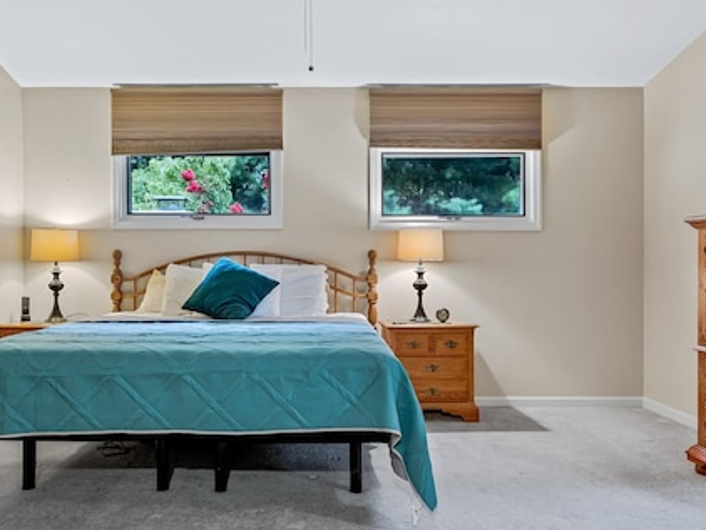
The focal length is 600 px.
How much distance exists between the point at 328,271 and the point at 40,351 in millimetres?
2470

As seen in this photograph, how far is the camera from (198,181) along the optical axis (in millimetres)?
4680

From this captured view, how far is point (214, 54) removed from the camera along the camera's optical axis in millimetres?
4141

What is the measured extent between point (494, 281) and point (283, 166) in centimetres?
184

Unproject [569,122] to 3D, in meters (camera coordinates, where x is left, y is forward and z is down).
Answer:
(-1.63, 4.74, -1.07)

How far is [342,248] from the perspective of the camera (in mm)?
4633

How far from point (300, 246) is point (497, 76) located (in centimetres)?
192

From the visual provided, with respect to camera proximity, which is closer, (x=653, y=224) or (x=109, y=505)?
(x=109, y=505)

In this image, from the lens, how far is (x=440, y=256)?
14.4ft

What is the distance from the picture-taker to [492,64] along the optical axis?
4386 mm

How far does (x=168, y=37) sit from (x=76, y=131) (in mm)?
1193

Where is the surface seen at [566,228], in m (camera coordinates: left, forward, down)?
(-1.61, 4.72, -0.27)

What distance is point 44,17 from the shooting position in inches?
145

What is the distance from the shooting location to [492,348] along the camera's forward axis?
4658 mm

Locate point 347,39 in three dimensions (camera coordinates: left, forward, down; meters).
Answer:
(0.05, 4.00, -1.47)

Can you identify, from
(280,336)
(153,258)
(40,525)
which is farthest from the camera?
(153,258)

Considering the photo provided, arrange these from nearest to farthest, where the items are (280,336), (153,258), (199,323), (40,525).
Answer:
(40,525)
(280,336)
(199,323)
(153,258)

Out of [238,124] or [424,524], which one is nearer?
[424,524]

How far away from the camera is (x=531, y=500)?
270 cm

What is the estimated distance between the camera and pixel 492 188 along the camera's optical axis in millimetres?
4841

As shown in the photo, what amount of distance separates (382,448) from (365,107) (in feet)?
8.39

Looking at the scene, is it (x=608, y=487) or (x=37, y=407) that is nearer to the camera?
(x=37, y=407)

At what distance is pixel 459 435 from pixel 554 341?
1.33 m
